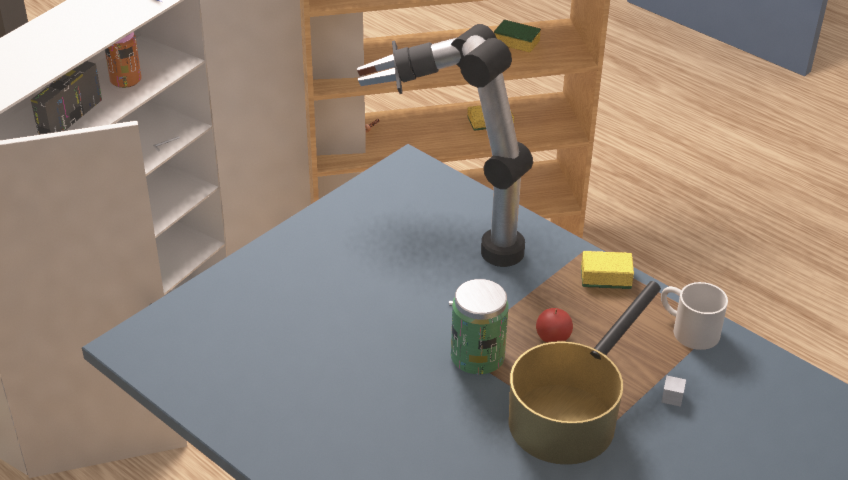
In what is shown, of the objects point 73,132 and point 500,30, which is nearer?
point 73,132

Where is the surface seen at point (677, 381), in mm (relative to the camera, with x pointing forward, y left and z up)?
(2066, -400, -223)

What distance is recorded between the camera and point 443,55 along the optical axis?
7.503 ft

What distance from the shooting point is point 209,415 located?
203.9 cm

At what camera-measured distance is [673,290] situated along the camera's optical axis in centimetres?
217.3

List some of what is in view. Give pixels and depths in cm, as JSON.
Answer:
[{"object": "jar", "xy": [479, 326], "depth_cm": 203.9}, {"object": "sponge", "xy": [607, 270], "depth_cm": 225.7}]

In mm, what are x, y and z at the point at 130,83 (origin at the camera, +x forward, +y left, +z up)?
(2892, 648, 346)

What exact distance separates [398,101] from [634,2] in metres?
1.04

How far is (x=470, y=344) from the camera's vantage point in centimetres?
206.7

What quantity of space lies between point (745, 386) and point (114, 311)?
1.33 metres

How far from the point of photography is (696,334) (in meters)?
2.15

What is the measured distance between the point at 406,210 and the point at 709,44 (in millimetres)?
2355

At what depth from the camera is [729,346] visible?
217.2 cm

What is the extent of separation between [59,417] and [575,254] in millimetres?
1259

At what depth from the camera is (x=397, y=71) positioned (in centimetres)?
230.5

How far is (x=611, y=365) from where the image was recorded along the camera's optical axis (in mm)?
2006

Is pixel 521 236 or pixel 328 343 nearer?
pixel 328 343

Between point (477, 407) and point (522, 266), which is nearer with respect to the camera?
point (477, 407)
